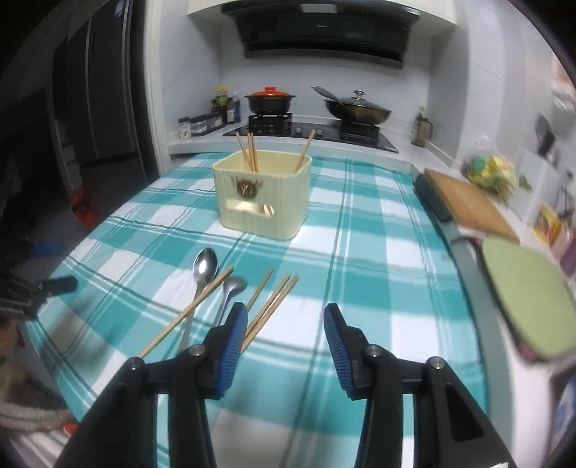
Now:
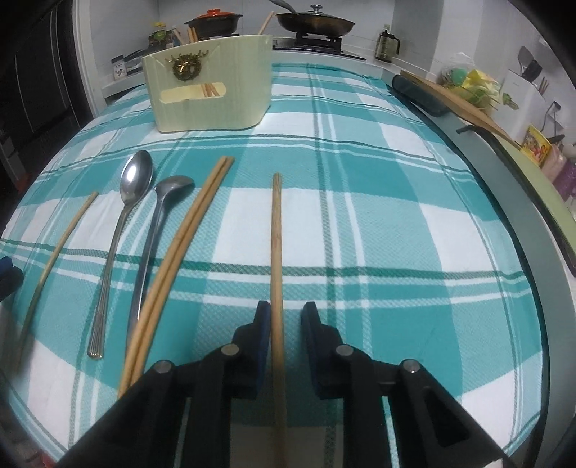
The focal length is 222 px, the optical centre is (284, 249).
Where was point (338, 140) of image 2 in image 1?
[349, 258]
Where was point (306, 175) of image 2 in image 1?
[317, 288]
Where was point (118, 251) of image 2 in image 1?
[194, 315]
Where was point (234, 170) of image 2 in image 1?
[273, 278]
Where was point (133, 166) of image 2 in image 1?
[204, 261]
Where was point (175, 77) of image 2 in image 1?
[238, 193]
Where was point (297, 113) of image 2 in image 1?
[325, 228]
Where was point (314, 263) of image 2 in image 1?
[307, 344]
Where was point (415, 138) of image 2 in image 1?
[414, 251]
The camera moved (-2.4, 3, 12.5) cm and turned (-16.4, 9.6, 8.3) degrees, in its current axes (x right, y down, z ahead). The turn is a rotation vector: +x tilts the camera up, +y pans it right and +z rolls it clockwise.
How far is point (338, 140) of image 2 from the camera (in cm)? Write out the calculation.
Match in image 1: (349, 258)
Lens distortion: too large to triangulate
Depth ~ 23.6 cm
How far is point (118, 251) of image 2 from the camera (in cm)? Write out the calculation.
Match in image 1: (194, 315)
Lens distortion: too large to triangulate
Depth ~ 14.2 cm
